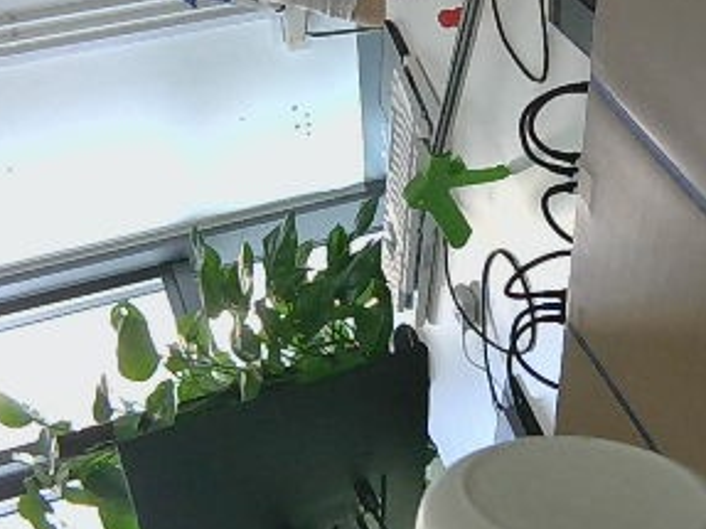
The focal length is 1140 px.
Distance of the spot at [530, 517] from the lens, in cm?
18.2
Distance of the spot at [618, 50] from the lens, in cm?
74.1
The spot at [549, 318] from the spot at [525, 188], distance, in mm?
148
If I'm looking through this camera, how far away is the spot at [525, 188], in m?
1.146
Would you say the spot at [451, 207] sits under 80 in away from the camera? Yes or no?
Yes
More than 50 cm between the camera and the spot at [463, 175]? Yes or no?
Yes
